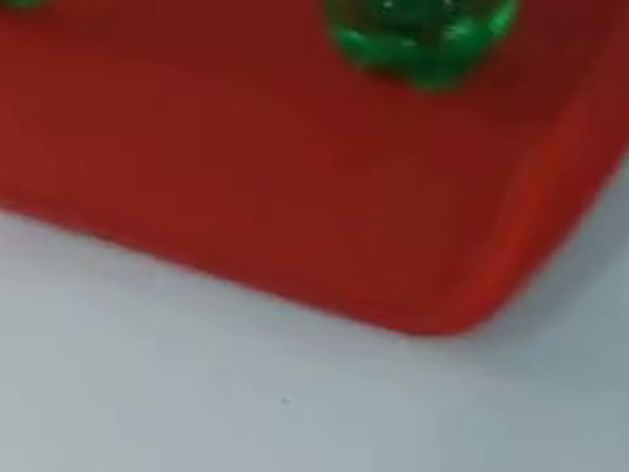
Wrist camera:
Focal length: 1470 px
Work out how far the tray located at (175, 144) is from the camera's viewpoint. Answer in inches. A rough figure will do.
18 in

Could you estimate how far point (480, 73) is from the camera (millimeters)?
466 mm

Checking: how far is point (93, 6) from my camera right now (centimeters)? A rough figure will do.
50 cm

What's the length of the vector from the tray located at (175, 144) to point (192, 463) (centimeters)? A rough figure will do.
11 cm

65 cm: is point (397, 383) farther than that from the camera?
no

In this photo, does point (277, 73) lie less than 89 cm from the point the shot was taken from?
yes

